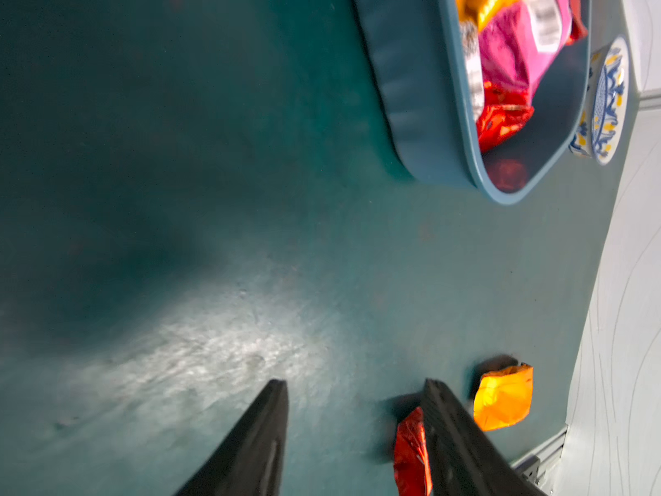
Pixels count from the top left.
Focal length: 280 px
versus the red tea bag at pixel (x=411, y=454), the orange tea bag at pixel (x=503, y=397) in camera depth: farther
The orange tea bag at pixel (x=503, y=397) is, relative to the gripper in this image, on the right.
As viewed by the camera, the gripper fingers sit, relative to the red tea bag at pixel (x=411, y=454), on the left.
